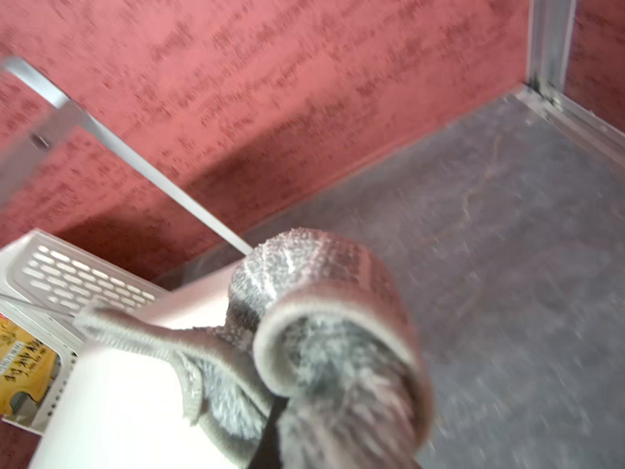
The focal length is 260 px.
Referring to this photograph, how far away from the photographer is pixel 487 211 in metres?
0.348

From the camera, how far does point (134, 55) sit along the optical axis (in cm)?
35.5

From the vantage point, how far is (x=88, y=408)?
0.888ft

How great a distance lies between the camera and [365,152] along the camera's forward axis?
0.515 meters

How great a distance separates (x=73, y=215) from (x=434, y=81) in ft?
2.459

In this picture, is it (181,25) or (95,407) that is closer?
(95,407)

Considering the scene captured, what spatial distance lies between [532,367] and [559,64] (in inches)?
16.41

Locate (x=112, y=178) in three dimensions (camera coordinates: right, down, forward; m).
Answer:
(-0.387, -0.100, 0.493)

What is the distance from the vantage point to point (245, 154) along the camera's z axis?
0.490 metres

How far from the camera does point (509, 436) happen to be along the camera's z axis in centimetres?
24.0

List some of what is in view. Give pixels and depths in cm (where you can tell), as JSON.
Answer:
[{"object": "bunched cloth", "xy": [331, 345]}, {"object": "white board", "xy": [116, 406], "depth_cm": 25.1}]

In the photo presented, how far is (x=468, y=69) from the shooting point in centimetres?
42.4

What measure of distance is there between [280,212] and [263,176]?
0.080 meters

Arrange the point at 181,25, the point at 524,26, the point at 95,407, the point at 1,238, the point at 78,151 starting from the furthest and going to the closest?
the point at 1,238, the point at 78,151, the point at 524,26, the point at 181,25, the point at 95,407

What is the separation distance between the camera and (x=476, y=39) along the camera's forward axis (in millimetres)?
394

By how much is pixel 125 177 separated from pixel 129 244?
20.4cm

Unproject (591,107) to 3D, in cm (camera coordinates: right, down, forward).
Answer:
(40.6, -17.3, 39.1)

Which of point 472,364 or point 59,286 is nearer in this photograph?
point 472,364
